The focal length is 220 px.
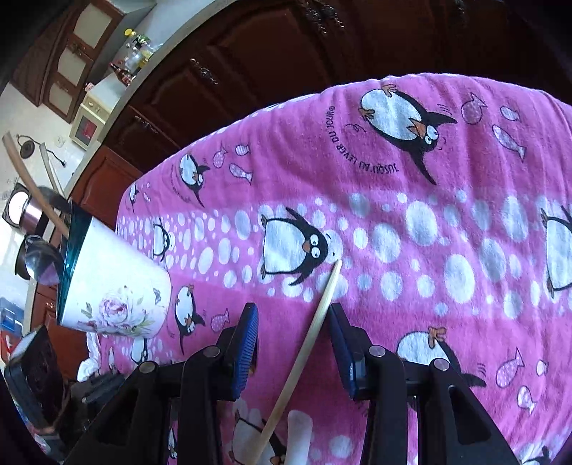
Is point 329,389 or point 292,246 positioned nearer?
point 329,389

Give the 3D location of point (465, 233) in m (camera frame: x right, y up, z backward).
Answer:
(0.096, 0.011, -0.091)

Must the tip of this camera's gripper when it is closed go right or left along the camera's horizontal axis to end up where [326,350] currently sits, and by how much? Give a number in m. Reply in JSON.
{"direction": "right", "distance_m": 0.020}

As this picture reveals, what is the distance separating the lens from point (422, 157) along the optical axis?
0.096 meters

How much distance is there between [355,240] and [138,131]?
3.675 feet

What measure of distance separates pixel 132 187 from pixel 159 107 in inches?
25.06

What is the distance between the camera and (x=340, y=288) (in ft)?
0.401

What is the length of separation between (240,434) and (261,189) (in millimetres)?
179

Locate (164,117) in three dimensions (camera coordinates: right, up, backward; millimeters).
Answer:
(-520, 574, -691)

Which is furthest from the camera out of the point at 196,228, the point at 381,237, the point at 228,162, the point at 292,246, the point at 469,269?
the point at 196,228

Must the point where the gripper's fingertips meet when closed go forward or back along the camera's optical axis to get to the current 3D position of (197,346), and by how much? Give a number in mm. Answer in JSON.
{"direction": "forward", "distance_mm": 30}

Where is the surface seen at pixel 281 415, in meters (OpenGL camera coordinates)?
(-0.004, -0.096, -0.106)

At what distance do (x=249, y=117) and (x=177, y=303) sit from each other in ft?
0.592

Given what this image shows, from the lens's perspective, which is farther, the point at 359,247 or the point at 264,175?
the point at 264,175

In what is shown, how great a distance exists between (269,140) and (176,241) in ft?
0.520

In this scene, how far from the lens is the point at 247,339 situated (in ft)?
0.314

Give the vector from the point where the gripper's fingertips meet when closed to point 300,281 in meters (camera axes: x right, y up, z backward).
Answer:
(0.006, 0.020, -0.008)

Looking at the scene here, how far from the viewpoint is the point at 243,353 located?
8.6 cm

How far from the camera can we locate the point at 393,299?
4.09 inches

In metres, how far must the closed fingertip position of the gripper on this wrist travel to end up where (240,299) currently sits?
0.045

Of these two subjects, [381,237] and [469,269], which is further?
[381,237]

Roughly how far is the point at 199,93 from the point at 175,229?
694mm

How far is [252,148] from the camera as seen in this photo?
153 mm

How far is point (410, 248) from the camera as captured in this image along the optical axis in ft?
0.352

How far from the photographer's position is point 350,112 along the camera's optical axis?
4.25 inches

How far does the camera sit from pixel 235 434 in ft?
0.368

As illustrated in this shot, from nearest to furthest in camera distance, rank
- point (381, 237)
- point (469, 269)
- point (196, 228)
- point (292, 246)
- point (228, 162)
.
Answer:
point (469, 269), point (381, 237), point (292, 246), point (228, 162), point (196, 228)
